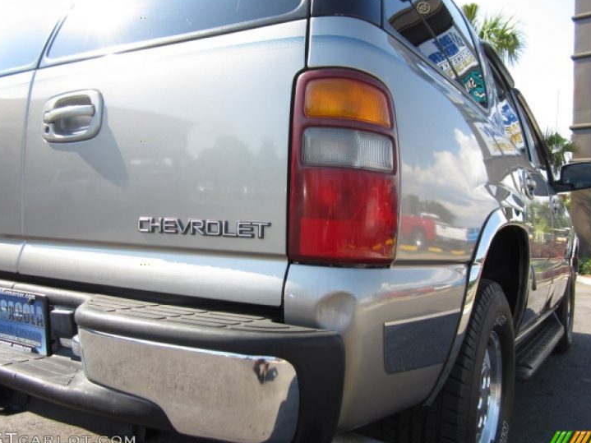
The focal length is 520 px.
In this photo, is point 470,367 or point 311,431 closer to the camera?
point 311,431

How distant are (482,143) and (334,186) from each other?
95 centimetres

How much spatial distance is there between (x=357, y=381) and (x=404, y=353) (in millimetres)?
189

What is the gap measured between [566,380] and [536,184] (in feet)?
5.47

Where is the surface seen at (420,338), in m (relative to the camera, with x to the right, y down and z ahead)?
(0.37, 0.34, 1.52)

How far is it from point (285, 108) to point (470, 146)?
817 mm

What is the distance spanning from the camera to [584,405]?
317 centimetres

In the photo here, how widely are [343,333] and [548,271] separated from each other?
2.34 meters

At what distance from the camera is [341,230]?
1.38m

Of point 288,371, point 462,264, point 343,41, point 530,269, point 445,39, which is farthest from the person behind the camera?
point 530,269

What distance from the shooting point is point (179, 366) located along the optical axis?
4.20 feet

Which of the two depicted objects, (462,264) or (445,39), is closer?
(462,264)

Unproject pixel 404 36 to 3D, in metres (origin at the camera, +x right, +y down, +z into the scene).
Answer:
(0.36, -0.61, 1.72)

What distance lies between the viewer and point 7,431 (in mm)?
2488

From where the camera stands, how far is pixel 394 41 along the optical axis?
1602mm

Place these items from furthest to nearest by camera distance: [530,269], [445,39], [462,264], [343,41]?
[530,269] → [445,39] → [462,264] → [343,41]

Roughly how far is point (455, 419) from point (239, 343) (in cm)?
88

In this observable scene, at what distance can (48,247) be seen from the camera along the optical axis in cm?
187

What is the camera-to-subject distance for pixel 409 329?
1482mm

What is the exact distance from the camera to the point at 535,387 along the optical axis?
3530 millimetres

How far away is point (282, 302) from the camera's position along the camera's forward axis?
1.38m

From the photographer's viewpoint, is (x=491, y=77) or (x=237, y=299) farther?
(x=491, y=77)

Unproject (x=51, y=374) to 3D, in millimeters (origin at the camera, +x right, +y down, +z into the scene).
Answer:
(-749, 469, 1606)
